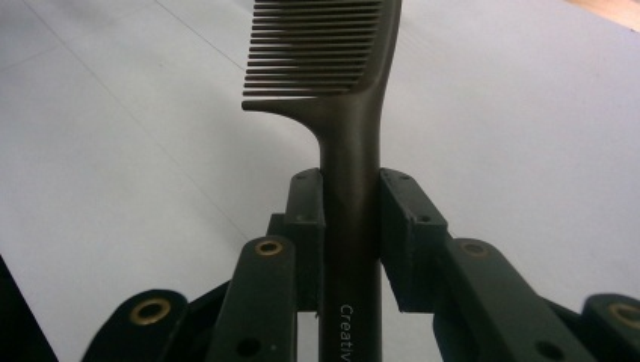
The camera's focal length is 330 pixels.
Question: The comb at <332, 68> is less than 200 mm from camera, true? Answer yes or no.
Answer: yes

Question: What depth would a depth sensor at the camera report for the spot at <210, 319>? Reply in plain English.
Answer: The spot at <210, 319> appears at a camera distance of 65 mm.

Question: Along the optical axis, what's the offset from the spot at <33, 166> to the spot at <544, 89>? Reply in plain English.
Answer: The additional distance from the camera to the spot at <544, 89>, beyond the spot at <33, 166>, is 51 mm.

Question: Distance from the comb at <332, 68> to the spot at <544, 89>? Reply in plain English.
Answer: The 3D distance between the spot at <544, 89> and the comb at <332, 68> comes to 265 mm.

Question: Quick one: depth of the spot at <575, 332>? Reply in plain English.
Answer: The spot at <575, 332> lies at roughly 59 mm from the camera.

